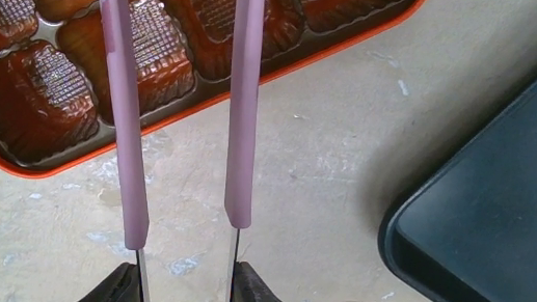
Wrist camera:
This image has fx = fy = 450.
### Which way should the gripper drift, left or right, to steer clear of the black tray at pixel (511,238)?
Left.

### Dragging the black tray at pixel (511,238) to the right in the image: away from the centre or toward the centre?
Away from the centre.

